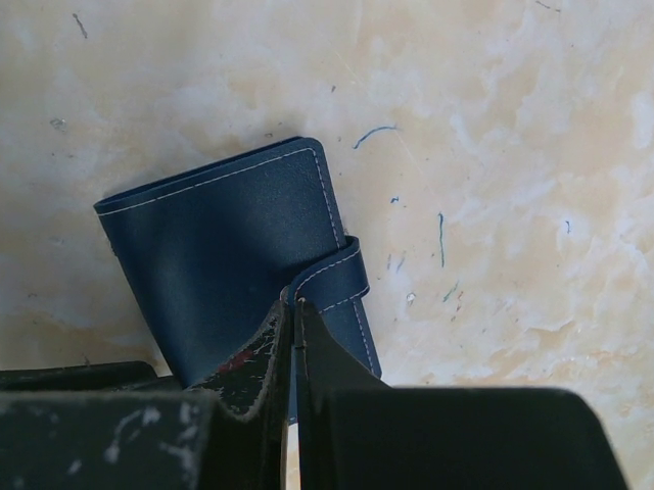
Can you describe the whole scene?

A closed navy case with light stitching and a strap closure rests on a cream and tan mottled surface. Dark gripper jaws reach in from the bottom edge and overlap part of the case. A few small blue marks are scattered over the surface.

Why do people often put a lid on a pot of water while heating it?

A lid traps heat, so the water boils sooner.

What distance is point (451, 94) from the camera at in centimetres? Tell me briefly.

I'd say 17.5 centimetres.

How far into the scene is the card holder at (231, 265), counting from the camera in centimetres? Tell me briefly.

Somewhere near 15.8 centimetres.

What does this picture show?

A dark blue wallet-like case with pale stitching and a strap lies on a mottled cream surface, with the dark jaws of a gripper in front of it.

At what distance from the camera does point (212, 92) appear in centimetres? Tell me briefly.

14.9 centimetres.

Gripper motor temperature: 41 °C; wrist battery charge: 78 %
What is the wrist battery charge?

The wrist battery charge is 78 %.

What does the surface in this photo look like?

It is a mottled cream and tan surface with a marble-like look.

